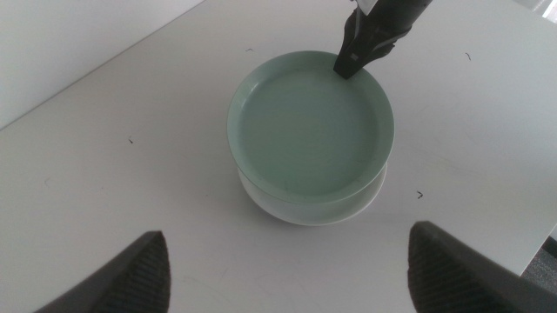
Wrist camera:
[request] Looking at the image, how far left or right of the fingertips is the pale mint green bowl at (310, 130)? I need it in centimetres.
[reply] 3.3 right
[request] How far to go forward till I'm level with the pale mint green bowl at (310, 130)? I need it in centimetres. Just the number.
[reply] 32.5
